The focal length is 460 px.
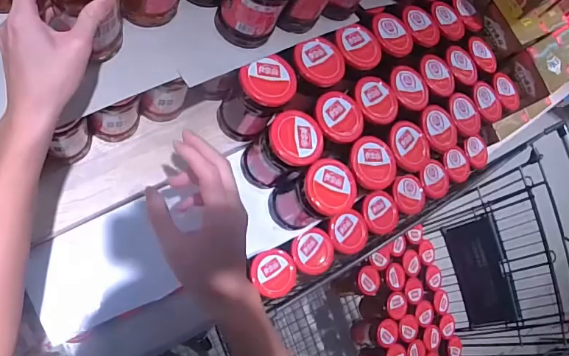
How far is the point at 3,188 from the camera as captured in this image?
29.8 centimetres

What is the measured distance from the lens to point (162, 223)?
0.369 m

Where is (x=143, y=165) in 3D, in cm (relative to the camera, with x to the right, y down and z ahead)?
(-17.6, -1.7, 55.4)

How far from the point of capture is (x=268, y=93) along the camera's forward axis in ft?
1.617

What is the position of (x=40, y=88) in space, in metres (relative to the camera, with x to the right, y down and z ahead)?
(-0.177, -0.073, 0.302)

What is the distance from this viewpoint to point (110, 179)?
53.2cm

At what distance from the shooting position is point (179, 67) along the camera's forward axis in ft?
1.485

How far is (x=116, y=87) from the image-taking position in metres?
0.430

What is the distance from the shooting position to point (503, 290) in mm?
988

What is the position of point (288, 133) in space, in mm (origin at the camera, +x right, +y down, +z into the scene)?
(5, -50, 516)

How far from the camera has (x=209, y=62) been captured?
46.6 centimetres

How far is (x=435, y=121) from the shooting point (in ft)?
1.968
